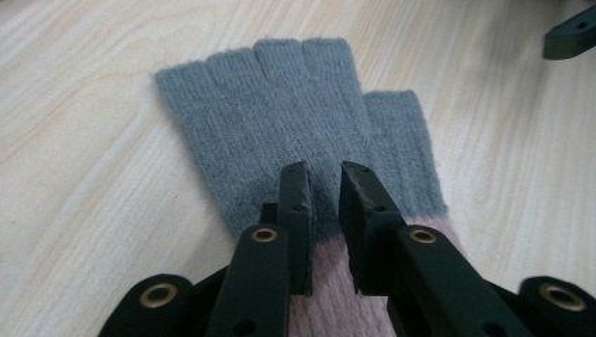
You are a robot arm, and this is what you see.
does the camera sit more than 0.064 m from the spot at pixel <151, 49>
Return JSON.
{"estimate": true}
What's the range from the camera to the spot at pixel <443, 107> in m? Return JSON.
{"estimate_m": 0.161}
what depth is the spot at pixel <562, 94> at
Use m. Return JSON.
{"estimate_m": 0.177}
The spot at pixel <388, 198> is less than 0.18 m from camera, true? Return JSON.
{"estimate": true}
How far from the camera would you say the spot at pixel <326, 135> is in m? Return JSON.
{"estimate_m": 0.135}
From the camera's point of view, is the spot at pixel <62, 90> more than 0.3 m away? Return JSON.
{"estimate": false}
